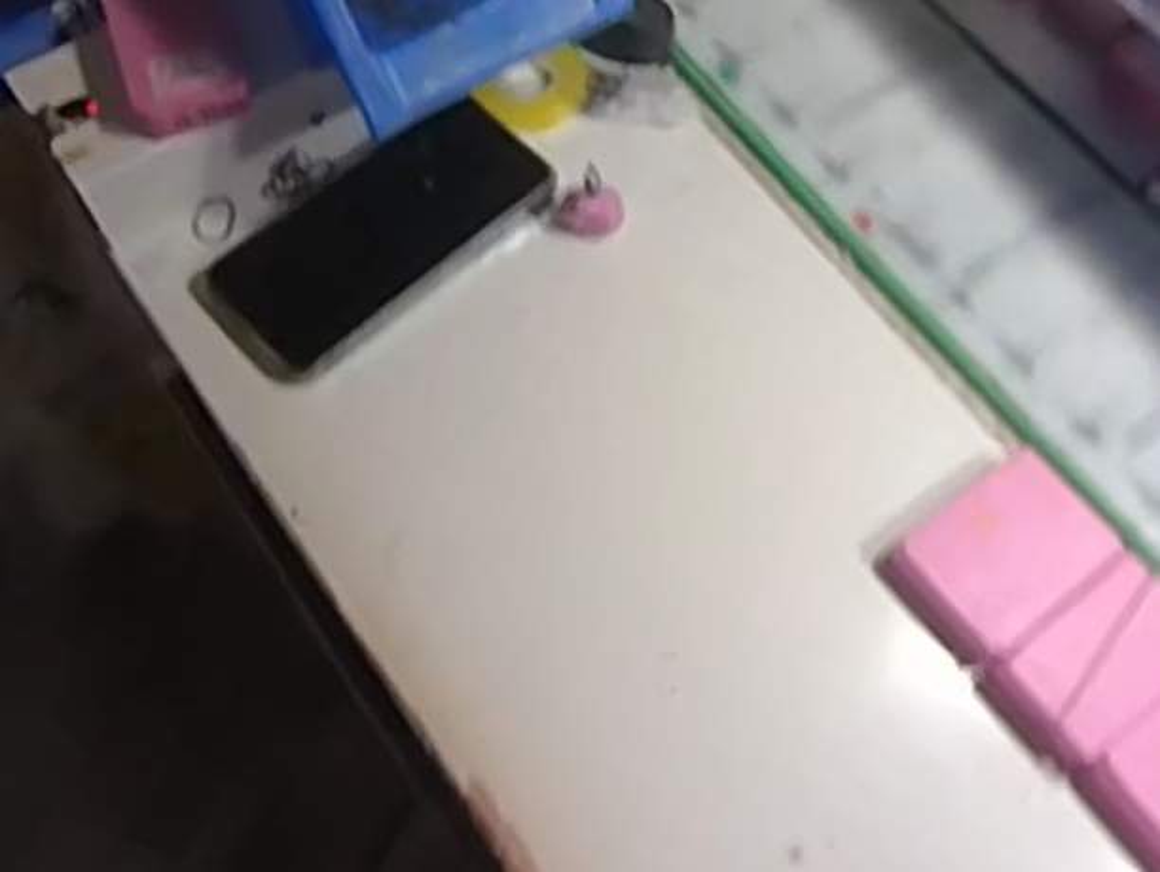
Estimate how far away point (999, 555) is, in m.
0.447
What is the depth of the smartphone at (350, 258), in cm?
51.1
